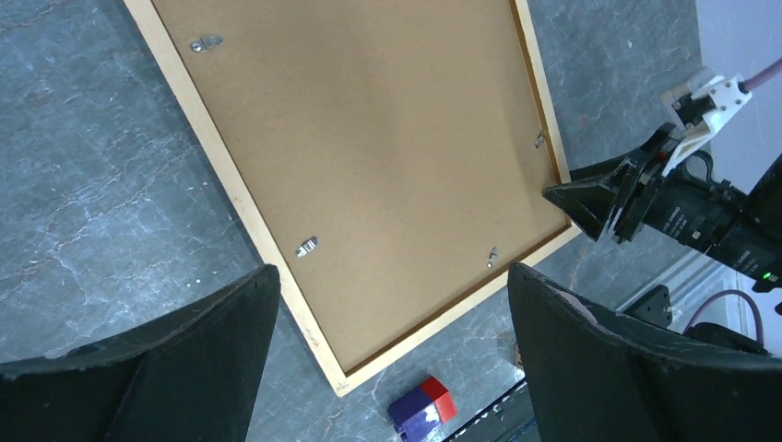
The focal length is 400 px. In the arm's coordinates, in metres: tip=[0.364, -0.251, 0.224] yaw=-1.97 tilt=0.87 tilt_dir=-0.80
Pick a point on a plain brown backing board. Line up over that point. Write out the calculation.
Plain brown backing board: at (367, 96)
Where the gripper would land: (289, 222)
Error right in the picture ≈ 0.071 m
Error up in the picture ≈ 0.109 m
Picture right, in the arm's axes = (cos(yaw), sin(yaw)) = (cos(-1.97), sin(-1.97)) = (-0.389, -0.921)
Picture up, in the arm's axes = (-sin(yaw), cos(yaw)) = (0.921, -0.389)
Move = error right · picture right + error up · picture up = 0.071 · (-0.389, -0.921) + 0.109 · (0.921, -0.389) = (0.073, -0.108) m
Goal = tip + move = (0.364, -0.251) + (0.073, -0.108) = (0.437, -0.359) m
Distance to move = √(0.073² + (-0.108)²) = 0.130 m
Lined up already (within 0.02 m)? 0.130 ≥ 0.02, so no
